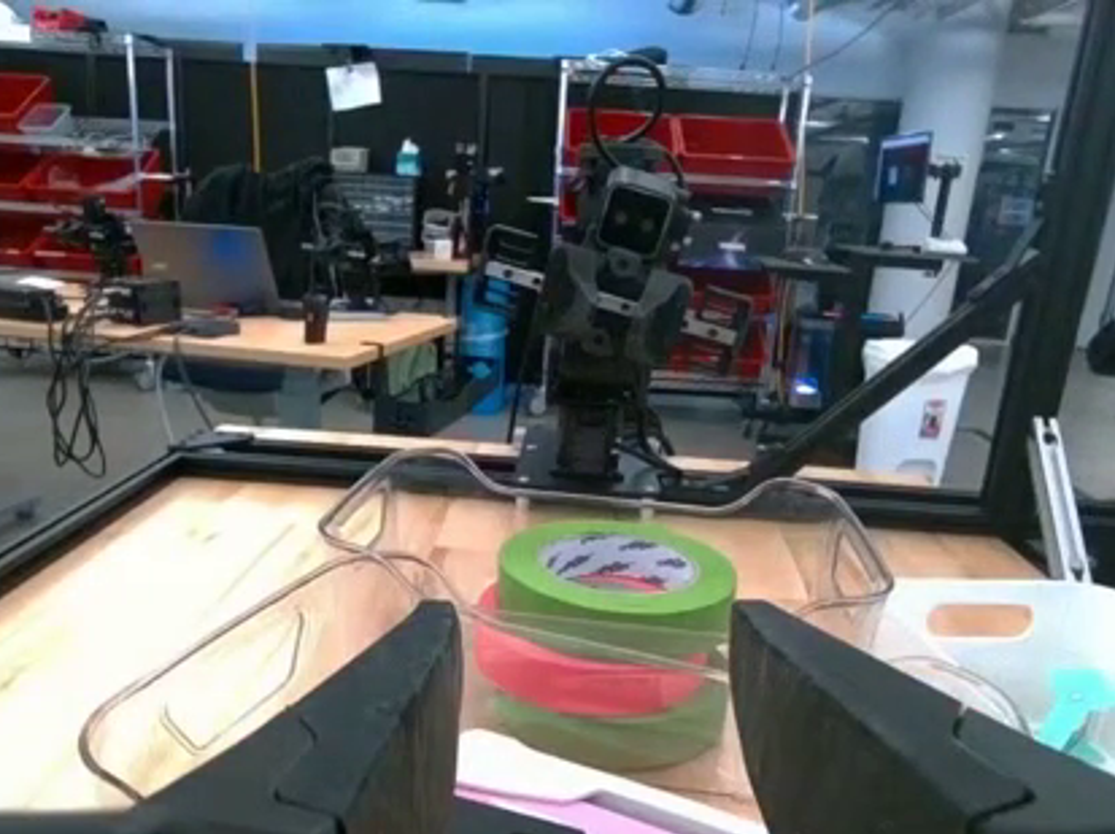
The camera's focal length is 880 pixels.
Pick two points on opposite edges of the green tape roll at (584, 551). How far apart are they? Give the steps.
Real span ≈ 11.5 cm
Edges: (498, 589), (735, 589)
Apparent span = 735 - 498 = 237 px
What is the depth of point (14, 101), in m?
4.587
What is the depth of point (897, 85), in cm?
444.6
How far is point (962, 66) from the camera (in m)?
4.363
